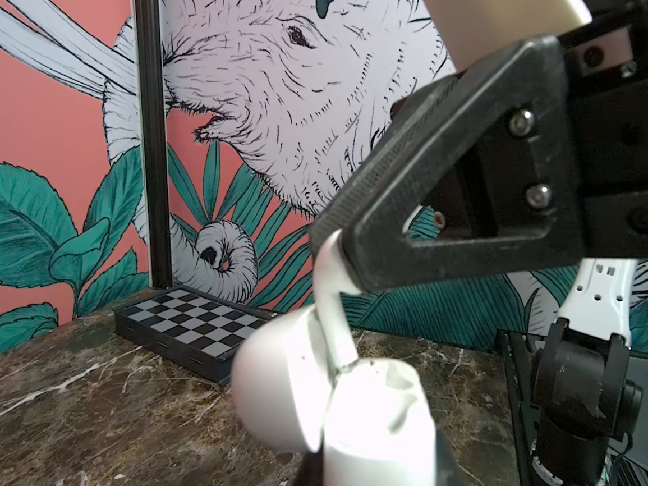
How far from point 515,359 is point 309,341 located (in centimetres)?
59.8

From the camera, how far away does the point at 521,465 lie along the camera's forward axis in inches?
15.30

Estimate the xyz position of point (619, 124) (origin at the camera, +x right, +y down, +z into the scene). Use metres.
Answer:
(0.086, -0.032, 0.098)

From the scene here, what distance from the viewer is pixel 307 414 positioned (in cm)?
7.3

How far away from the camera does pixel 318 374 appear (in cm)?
8.1

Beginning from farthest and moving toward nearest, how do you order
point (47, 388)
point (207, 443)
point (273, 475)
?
point (47, 388) → point (207, 443) → point (273, 475)

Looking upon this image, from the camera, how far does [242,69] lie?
0.748 meters

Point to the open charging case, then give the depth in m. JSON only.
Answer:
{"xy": [376, 448], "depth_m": 0.064}

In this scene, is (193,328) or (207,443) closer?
(207,443)

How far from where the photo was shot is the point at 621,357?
0.305 m

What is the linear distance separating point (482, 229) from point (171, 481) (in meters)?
0.398

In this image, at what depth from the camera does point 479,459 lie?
399 mm

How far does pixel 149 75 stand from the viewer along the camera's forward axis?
2.646 ft

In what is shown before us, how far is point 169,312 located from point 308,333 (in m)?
0.617

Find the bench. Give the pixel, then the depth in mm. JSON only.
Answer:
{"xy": [23, 429], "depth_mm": 466}

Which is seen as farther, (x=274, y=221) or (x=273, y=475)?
(x=274, y=221)

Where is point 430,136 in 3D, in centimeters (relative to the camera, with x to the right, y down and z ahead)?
(2.8, -2.6, 9.5)

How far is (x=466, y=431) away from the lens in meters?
0.437

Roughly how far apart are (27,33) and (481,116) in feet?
2.521
